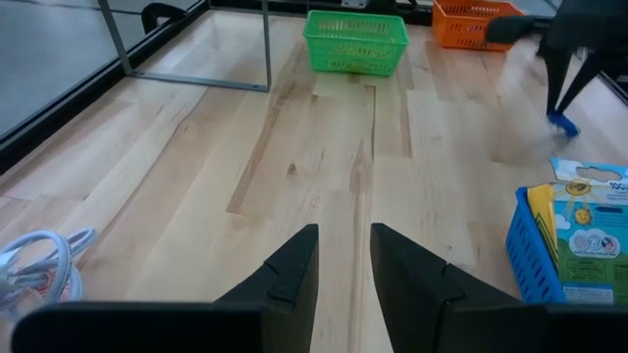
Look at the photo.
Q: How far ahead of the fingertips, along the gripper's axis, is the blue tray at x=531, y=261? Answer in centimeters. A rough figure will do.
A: 9 cm in the pointing direction.
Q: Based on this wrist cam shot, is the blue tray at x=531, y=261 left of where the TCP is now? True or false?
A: false
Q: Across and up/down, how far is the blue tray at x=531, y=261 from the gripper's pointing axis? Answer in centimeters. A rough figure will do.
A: The gripper should go 14 cm right and 7 cm down.
